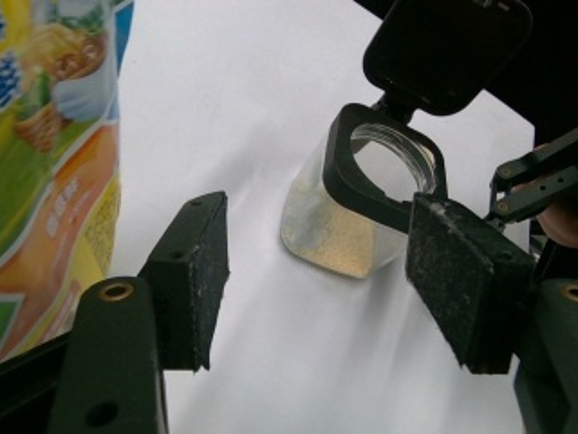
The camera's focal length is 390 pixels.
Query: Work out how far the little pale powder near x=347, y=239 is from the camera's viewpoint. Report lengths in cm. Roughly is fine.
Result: 23 centimeters
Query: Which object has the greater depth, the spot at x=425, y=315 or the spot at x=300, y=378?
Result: The spot at x=425, y=315
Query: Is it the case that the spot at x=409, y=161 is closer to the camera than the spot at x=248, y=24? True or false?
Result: True
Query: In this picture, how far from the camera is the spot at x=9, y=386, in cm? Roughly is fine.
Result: 6 centimeters
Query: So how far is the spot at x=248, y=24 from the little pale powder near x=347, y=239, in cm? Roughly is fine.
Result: 26 centimeters
